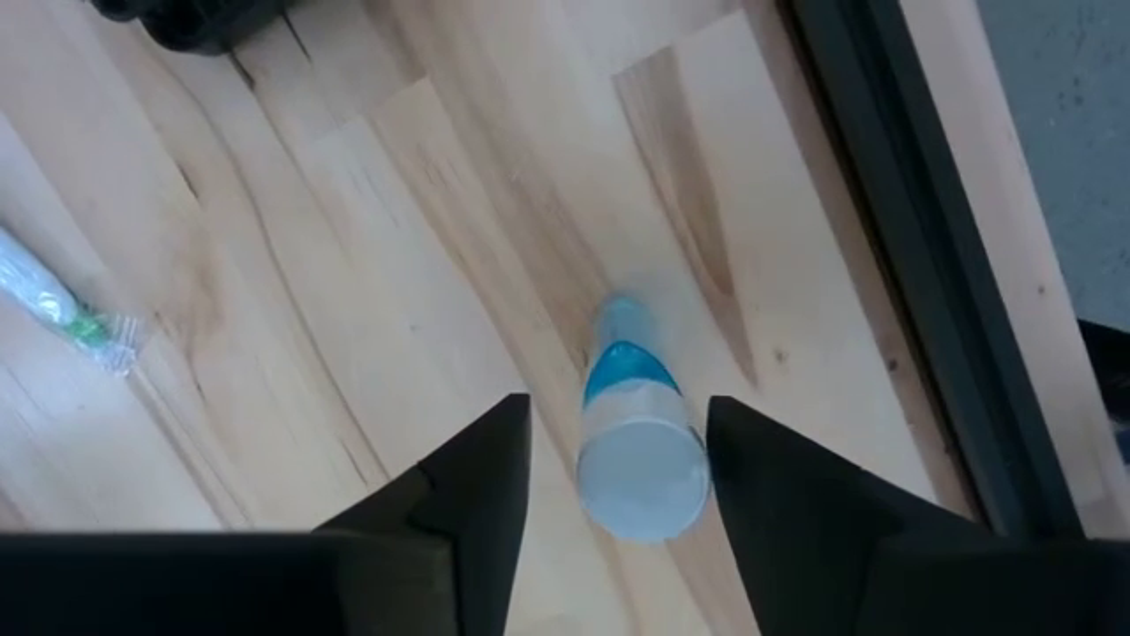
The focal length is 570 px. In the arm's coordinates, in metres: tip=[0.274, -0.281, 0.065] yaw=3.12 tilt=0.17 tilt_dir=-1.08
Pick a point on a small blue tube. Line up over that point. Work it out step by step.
Small blue tube: pixel (631, 449)
Spot straight below the gripper: (620, 417)
Offset right in the image ≈ 0.002 m
Offset up in the image ≈ -0.001 m
Image right, in the arm's axes = (cos(yaw), sin(yaw)) = (cos(3.12), sin(3.12)) = (-1.000, 0.022)
Image up, in the arm's axes = (-sin(yaw), cos(yaw)) = (-0.022, -1.000)
Move = offset right * image right + offset up * image up = 0.002 * (-1.000, 0.022) + (-0.001) * (-0.022, -1.000) = (-0.002, 0.001) m
Goal = tip + move = (0.274, -0.281) + (-0.002, 0.001) = (0.272, -0.280) m
Distance to move = sqrt((-0.002)^2 + 0.001^2) = 0.002 m
Lined up before moving (within 0.02 m)? 0.002 < 0.02, so yes
